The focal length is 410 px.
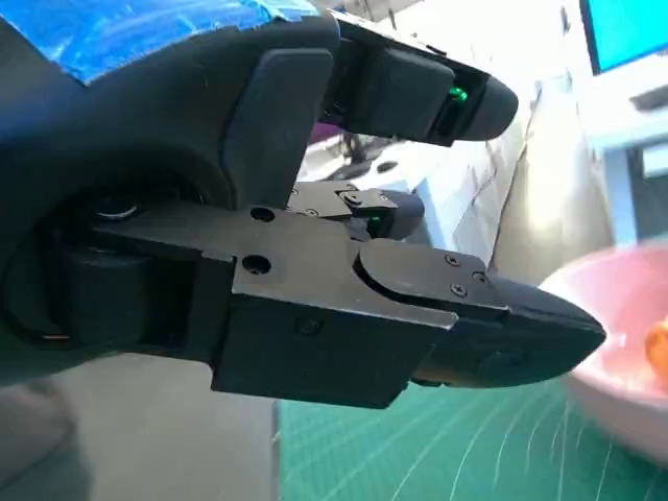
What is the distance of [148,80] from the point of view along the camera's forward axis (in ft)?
0.17

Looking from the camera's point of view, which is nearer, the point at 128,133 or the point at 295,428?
the point at 128,133

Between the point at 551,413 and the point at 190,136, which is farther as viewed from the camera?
the point at 551,413

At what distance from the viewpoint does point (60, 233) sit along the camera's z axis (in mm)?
54

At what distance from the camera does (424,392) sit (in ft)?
1.32

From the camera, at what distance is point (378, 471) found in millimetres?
337

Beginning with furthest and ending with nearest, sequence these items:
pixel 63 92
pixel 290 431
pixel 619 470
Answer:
pixel 290 431 → pixel 619 470 → pixel 63 92

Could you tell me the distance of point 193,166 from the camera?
6.4cm

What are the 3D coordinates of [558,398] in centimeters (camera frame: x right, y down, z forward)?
(19.2, 12.3, 34.4)

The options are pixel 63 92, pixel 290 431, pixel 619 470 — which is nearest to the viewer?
pixel 63 92

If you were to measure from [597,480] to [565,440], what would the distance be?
0.04 meters

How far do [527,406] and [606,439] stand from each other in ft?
0.20

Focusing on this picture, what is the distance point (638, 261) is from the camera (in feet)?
1.13

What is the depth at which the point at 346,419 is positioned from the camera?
40.8 cm

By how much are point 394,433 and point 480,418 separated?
77 mm

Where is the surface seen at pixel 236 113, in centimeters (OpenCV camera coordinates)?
(-1.5, -2.2, 6.4)

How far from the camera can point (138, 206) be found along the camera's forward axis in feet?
0.20

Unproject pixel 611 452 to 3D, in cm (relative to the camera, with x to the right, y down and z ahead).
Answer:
(19.6, 14.0, 28.5)

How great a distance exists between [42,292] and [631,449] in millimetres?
359

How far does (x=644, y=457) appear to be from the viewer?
10.75 inches

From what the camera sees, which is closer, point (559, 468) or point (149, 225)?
point (149, 225)

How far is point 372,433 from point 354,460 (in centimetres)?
3.1
